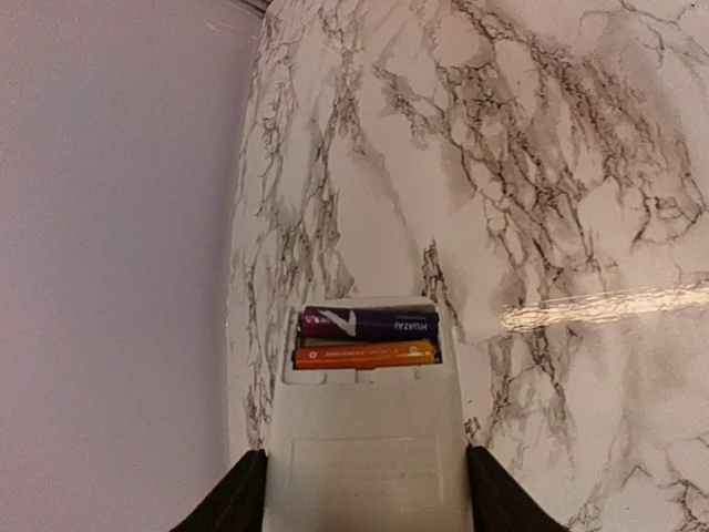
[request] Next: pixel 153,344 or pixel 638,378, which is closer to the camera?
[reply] Pixel 638,378 sits closer.
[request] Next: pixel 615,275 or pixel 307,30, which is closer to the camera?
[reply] Pixel 615,275 sits closer.
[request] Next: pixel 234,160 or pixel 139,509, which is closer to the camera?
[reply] Pixel 139,509 sits closer.
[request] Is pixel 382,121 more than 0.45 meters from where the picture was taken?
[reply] No.
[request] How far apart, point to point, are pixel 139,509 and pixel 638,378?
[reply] About 0.532 meters, straight-line.
